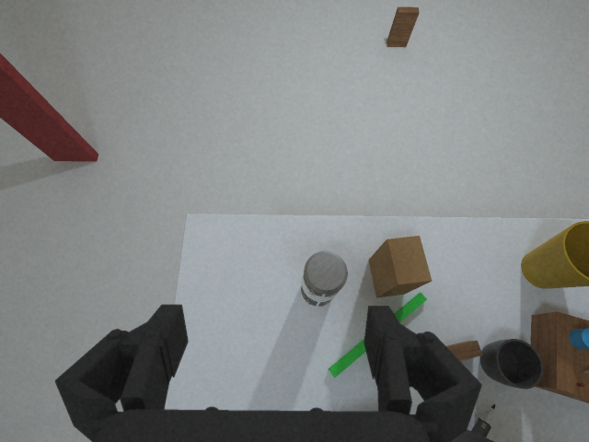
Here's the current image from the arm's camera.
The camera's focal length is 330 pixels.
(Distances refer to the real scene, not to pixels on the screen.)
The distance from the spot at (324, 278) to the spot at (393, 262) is 9.8 cm.
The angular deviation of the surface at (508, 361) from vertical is 90°.
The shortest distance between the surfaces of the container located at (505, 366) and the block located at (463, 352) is 0.6 cm.
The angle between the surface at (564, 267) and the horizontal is 83°.
